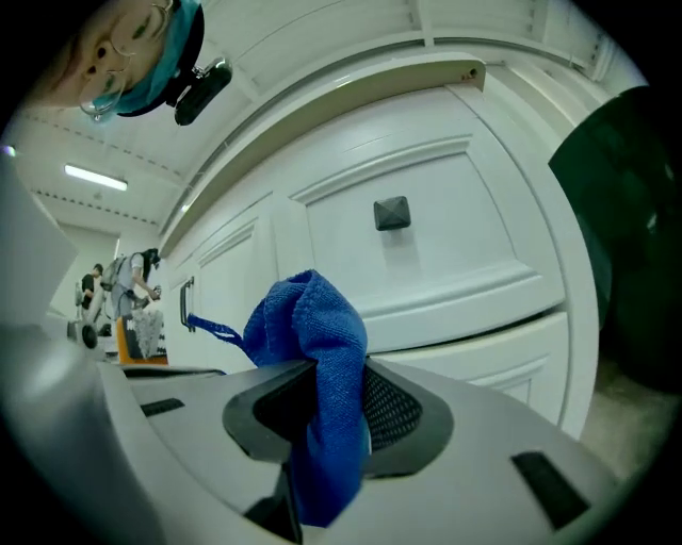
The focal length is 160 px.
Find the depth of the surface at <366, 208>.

15.5 centimeters.

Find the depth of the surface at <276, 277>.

18.4 centimeters.

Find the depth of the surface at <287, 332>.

9.1 centimeters.

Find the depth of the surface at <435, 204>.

12.9 centimeters.

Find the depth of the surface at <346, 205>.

16.3 centimeters.

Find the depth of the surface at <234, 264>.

23.0 centimeters.

